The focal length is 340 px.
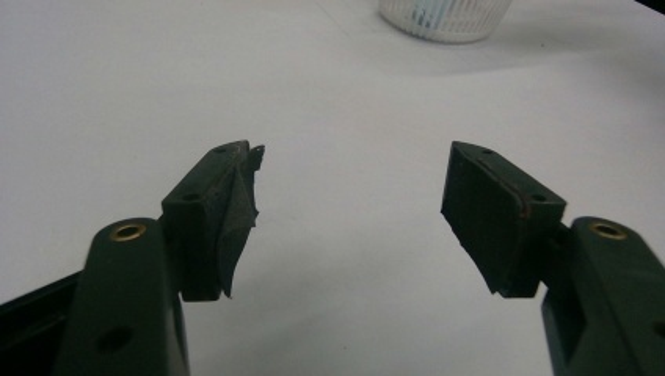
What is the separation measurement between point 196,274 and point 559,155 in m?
0.246

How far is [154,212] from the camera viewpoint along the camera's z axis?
15.5cm

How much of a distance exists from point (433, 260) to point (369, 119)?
0.345 feet

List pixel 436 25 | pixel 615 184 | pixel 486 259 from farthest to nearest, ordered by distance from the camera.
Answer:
pixel 436 25, pixel 615 184, pixel 486 259

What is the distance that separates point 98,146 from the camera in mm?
175

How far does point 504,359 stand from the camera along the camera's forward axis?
0.136 metres

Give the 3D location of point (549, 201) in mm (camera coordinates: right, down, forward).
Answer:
(48, 3, 75)

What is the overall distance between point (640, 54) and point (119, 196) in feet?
1.723

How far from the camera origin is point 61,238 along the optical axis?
0.461 feet

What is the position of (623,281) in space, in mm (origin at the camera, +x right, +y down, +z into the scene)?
(51, 16, 59)

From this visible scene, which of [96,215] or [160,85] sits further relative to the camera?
[160,85]

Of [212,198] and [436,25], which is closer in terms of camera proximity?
[212,198]

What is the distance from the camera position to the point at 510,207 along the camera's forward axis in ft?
0.261

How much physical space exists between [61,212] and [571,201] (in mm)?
269

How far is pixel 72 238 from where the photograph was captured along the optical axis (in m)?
0.141

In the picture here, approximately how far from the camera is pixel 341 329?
13.4 cm

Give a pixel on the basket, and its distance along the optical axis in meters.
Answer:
(443,14), 0.294 meters

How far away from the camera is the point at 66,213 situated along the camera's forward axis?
14.8 centimetres
